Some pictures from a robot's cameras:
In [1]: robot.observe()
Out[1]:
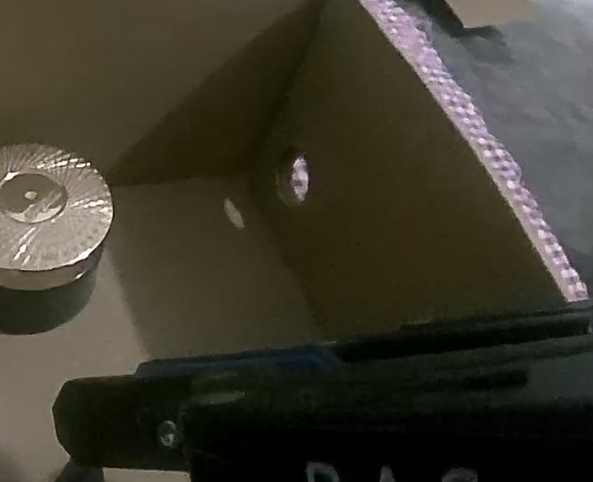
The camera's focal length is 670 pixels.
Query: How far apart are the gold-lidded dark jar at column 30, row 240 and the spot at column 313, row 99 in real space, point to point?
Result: About 0.12 m.
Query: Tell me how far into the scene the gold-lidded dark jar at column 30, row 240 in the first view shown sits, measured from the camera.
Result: About 0.20 m.
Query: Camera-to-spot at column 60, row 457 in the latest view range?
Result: About 0.20 m.
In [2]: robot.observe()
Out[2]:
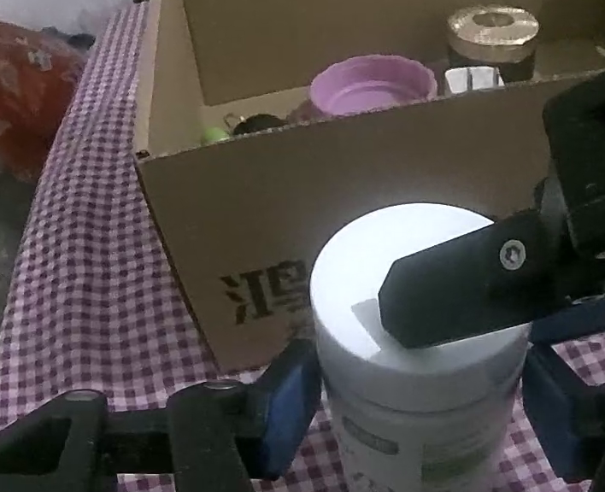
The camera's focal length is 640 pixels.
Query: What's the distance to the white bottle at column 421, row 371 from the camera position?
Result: About 0.11 m.
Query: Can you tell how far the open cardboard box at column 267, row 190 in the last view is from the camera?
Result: About 0.19 m.
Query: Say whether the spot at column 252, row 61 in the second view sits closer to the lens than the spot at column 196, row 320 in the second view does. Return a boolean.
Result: False
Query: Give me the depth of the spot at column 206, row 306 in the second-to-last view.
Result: About 0.26 m.
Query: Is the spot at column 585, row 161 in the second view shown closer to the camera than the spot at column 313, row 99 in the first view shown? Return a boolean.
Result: True
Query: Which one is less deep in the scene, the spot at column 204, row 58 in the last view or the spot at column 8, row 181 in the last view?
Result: The spot at column 204, row 58 in the last view.
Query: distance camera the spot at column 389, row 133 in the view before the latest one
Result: About 0.22 m.
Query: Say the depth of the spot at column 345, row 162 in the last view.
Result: About 0.19 m.
